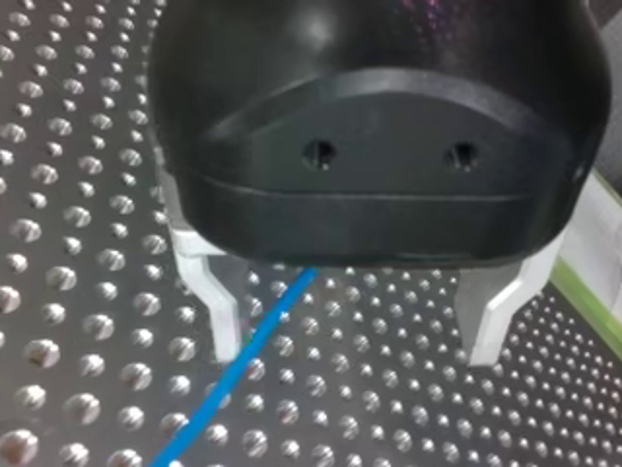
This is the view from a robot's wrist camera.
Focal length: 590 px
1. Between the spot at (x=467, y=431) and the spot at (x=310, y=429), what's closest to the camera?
the spot at (x=310, y=429)
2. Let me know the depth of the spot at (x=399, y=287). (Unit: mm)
about 281mm
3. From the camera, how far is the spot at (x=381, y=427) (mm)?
about 224mm
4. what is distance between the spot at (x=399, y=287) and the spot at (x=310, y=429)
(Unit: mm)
about 97mm
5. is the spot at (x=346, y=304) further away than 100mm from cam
yes
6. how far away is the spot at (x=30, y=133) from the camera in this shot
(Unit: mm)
about 209mm
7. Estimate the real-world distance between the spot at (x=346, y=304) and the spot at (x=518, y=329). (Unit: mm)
about 123mm
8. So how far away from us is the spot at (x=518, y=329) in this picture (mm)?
about 322mm
